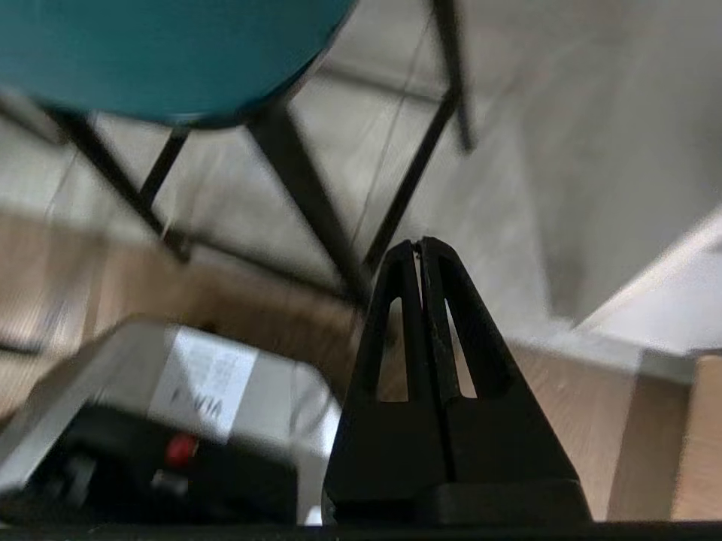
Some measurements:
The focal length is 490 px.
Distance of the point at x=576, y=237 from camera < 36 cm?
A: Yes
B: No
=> B: No
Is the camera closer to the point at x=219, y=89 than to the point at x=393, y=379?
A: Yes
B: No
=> A: Yes
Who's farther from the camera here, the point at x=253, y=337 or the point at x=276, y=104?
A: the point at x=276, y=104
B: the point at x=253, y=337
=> B: the point at x=253, y=337
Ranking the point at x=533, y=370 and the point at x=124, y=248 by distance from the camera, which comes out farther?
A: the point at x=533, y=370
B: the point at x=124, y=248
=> B: the point at x=124, y=248
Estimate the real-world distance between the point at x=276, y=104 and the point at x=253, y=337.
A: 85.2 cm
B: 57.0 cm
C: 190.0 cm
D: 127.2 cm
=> B: 57.0 cm
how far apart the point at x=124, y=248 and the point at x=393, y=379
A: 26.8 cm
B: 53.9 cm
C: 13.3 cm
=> B: 53.9 cm
